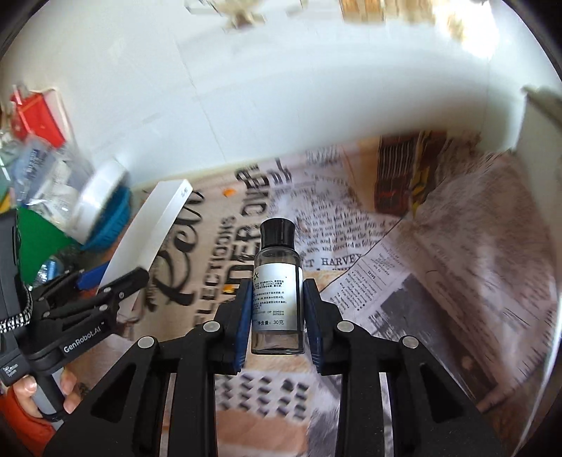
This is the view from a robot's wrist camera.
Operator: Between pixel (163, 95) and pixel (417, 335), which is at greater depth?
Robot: pixel (163, 95)
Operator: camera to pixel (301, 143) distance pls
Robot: about 295 millimeters
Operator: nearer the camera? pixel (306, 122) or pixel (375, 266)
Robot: pixel (375, 266)
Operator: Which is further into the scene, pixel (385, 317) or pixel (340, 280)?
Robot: pixel (340, 280)
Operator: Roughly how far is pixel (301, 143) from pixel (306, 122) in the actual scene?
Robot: about 35 millimeters
